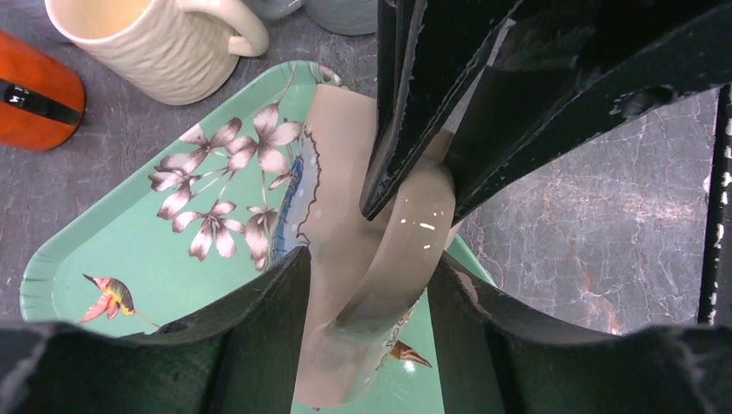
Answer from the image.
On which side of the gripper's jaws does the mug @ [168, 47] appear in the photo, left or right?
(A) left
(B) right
A
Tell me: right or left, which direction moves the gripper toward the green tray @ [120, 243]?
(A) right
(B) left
B
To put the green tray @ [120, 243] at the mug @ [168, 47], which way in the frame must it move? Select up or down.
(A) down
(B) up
B
